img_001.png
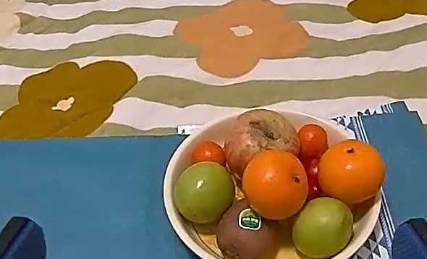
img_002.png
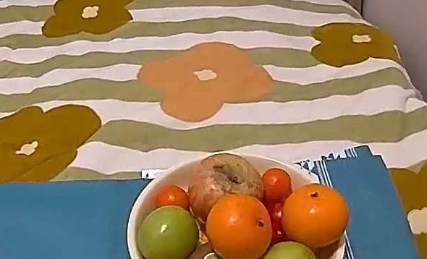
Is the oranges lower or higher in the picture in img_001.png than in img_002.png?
Higher

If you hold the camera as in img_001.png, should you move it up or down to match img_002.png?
Up

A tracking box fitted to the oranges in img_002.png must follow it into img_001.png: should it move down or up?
Up

